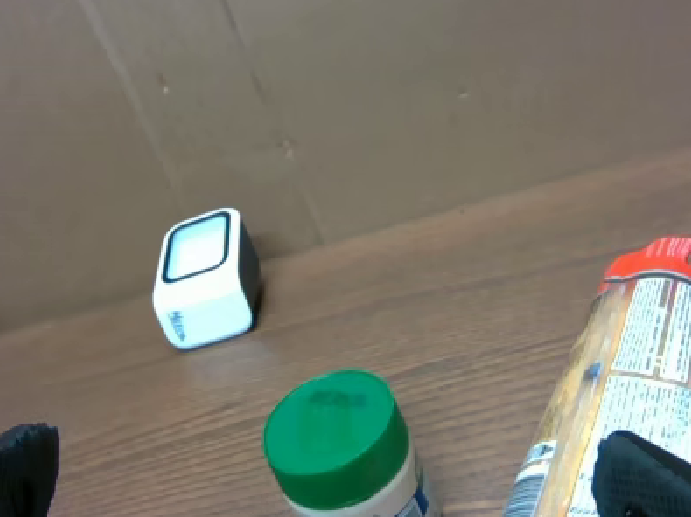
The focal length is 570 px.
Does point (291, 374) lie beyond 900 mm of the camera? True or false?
False
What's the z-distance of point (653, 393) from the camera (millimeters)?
259 mm
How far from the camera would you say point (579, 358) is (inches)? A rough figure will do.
12 in
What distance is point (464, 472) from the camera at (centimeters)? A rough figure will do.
31 cm
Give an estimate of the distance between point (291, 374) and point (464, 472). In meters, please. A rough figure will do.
0.18 m
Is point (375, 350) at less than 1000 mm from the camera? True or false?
True
